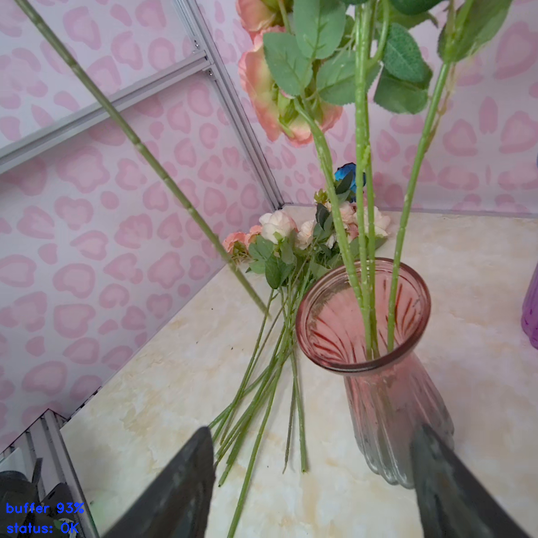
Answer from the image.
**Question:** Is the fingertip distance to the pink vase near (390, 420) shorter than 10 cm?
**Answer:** No.

